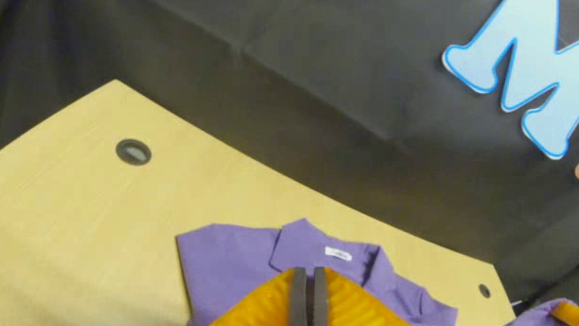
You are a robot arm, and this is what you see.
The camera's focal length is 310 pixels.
Estimate depth: the purple collared shirt at (233, 256). Report lengths in centimetres. Answer: Roughly 37.8 centimetres.
How much farther into the scene does the surface at (471, 69) lie than the surface at (102, 180)? Report lengths in centimetres. Answer: Roughly 7.7 centimetres.
Estimate the true distance between the purple collared shirt at (233, 256) and the collar at (300, 246). Report lengths in centimetres. Answer: Roughly 12.6 centimetres.
